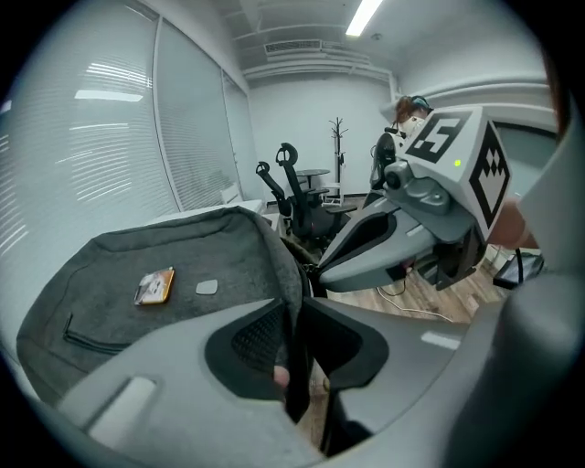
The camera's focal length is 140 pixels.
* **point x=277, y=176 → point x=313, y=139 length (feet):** 3.5
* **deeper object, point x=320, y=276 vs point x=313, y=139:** point x=313, y=139
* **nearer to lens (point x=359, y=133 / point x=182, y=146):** point x=182, y=146
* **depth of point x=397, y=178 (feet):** 0.3
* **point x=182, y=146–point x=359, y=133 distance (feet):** 10.1
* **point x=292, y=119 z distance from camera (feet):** 7.4
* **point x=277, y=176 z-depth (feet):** 9.1
